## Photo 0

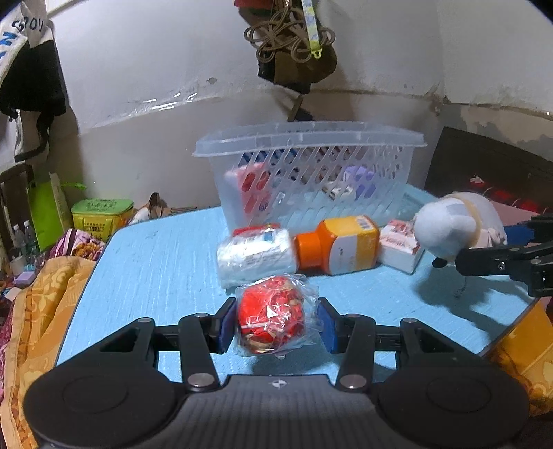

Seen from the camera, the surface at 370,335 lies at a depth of 9 centimeters.
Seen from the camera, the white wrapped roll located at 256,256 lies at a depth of 22 centimeters.
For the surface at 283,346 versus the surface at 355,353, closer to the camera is the surface at 355,353.
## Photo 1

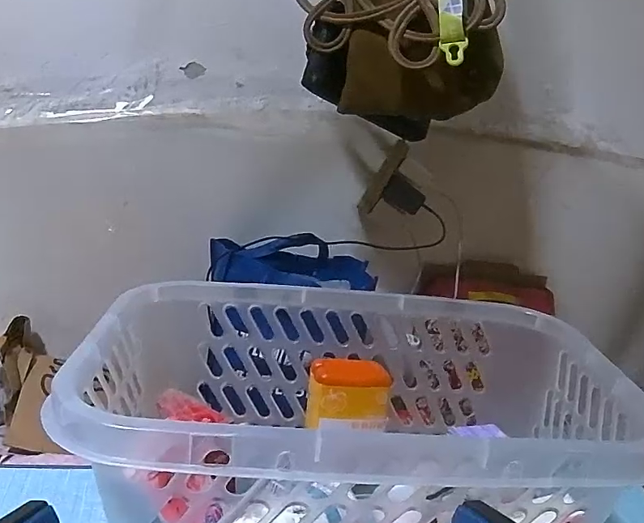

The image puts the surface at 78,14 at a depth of 89 centimeters.
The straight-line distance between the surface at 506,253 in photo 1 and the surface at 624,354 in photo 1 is 38 centimeters.
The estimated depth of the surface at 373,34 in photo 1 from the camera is 74 centimeters.
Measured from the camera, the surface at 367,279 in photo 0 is 24 centimeters away.
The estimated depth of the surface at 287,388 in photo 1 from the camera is 39 centimeters.
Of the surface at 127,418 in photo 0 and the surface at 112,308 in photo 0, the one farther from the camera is the surface at 112,308 in photo 0.
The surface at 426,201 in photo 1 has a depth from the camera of 103 centimeters.
